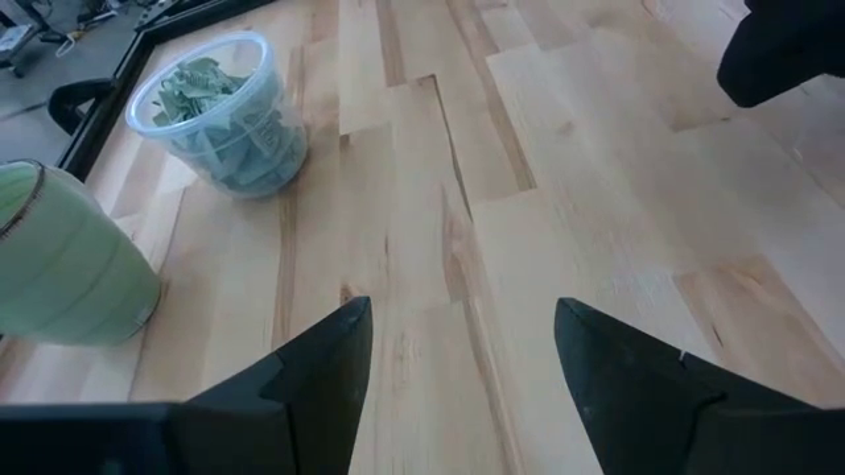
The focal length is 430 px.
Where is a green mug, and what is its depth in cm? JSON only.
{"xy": [81, 288], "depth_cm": 23.7}
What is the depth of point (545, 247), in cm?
23.8
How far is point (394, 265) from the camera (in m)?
0.258
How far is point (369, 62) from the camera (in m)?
0.402
